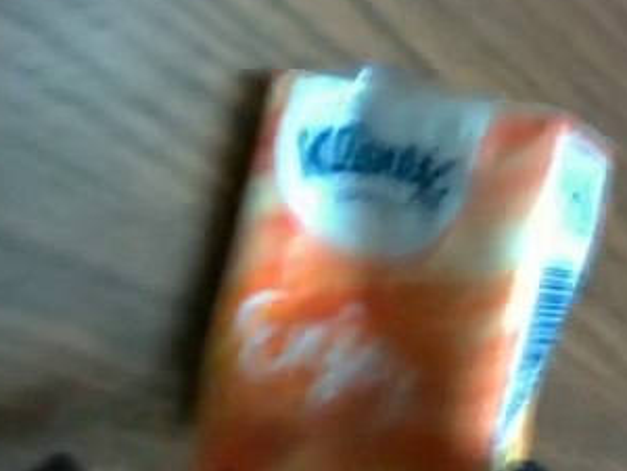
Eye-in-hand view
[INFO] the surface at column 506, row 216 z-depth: 4 in
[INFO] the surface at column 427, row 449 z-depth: 4 in
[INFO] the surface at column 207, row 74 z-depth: 5 in
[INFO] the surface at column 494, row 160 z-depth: 4 in
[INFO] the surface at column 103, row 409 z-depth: 5 in
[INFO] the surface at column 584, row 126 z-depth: 7 in
